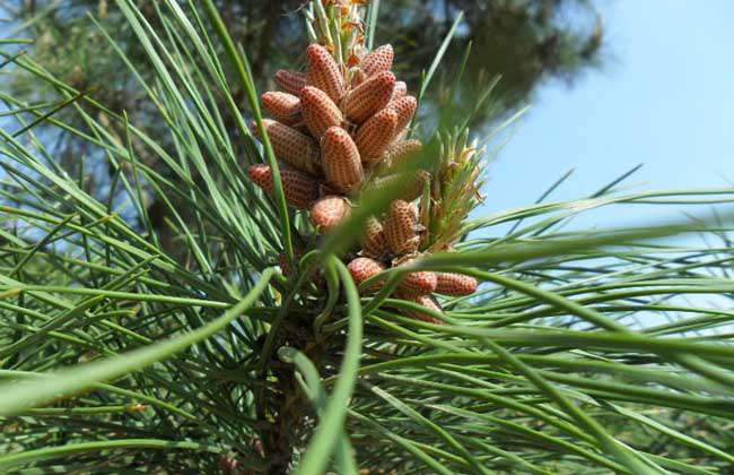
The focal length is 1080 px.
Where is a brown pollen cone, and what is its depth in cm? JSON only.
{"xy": [291, 146], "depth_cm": 23.9}
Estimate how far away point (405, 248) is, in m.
0.233
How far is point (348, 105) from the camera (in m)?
0.239
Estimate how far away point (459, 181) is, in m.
0.238
